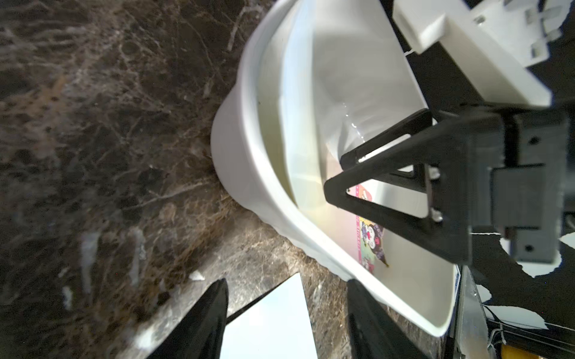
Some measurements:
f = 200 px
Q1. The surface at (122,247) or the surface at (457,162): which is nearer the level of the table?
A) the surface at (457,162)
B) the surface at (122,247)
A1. B

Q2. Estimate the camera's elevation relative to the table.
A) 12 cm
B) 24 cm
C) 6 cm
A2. A

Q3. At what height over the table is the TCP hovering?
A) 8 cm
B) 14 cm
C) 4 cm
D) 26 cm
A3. C

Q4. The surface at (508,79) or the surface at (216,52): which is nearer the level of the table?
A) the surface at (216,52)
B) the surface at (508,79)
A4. A

